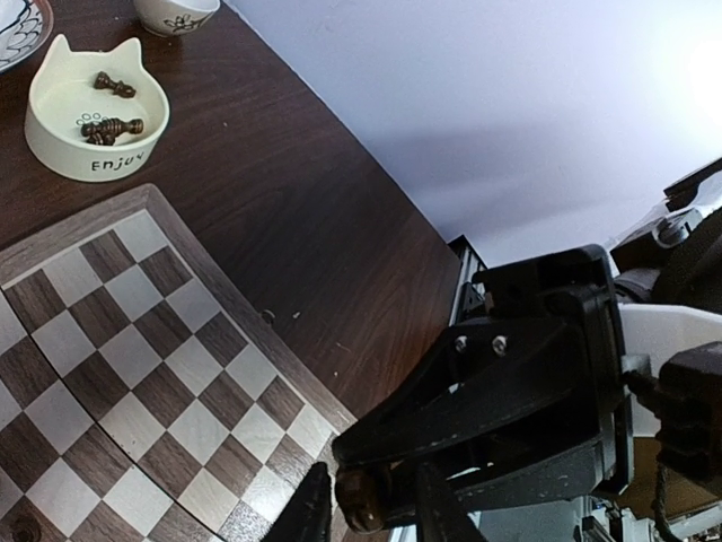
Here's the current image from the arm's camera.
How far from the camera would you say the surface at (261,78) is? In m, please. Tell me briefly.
0.484 m or so.
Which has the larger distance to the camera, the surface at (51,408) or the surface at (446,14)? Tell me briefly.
Farther: the surface at (446,14)
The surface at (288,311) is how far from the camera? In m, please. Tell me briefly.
It's roughly 0.332 m from the lens.
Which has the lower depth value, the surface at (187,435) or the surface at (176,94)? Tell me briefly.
The surface at (187,435) is closer.
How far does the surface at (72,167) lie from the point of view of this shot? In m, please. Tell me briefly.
Estimated at 0.216 m.
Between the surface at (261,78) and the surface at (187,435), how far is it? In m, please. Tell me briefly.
approx 0.485 m
